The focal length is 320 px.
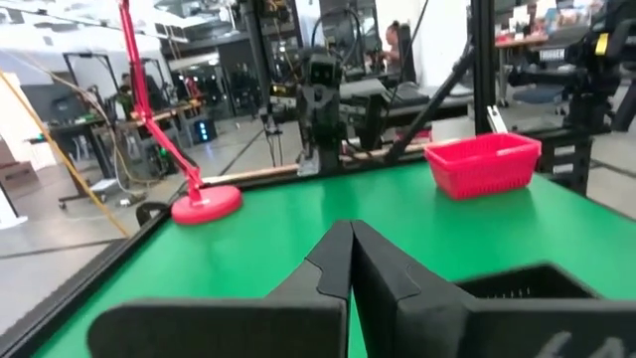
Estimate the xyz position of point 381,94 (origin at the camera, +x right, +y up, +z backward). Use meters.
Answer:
(0.216, 0.309, -1.143)

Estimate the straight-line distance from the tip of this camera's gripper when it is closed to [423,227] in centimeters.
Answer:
39.3

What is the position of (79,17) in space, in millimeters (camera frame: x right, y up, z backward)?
(-3201, 2190, -4236)

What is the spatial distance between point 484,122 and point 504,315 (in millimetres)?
796

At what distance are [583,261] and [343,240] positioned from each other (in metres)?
0.386

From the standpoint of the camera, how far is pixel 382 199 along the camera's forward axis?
1.939ft

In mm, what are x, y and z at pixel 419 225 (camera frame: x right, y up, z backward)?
(149, -65, -481)

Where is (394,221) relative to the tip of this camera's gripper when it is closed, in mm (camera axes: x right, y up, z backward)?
(106, -43, -396)

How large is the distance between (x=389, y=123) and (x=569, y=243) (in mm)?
826

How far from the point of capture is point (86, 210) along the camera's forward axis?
3979mm

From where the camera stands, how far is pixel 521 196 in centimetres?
50.5

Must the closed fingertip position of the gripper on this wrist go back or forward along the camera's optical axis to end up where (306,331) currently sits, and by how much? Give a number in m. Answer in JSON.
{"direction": "back", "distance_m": 0.074}

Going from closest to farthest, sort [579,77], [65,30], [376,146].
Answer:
[579,77], [376,146], [65,30]

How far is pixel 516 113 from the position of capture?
3.834 metres

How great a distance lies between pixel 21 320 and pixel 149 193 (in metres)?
2.311

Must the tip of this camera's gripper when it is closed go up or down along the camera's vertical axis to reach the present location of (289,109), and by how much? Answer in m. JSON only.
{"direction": "up", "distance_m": 0.152}

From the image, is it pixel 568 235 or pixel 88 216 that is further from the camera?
pixel 88 216

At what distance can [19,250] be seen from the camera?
3.107 m

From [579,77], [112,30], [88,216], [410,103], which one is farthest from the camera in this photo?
[112,30]

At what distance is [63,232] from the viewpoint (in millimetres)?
3353

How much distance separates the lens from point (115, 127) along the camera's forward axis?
4474 millimetres

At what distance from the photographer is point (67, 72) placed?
13.766 feet

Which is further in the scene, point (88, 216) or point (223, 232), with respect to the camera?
point (88, 216)

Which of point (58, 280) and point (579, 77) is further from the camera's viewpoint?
point (58, 280)

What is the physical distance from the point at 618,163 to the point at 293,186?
9.563 ft

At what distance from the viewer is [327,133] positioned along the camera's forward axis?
0.730 meters

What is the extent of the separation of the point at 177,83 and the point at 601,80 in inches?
201.92
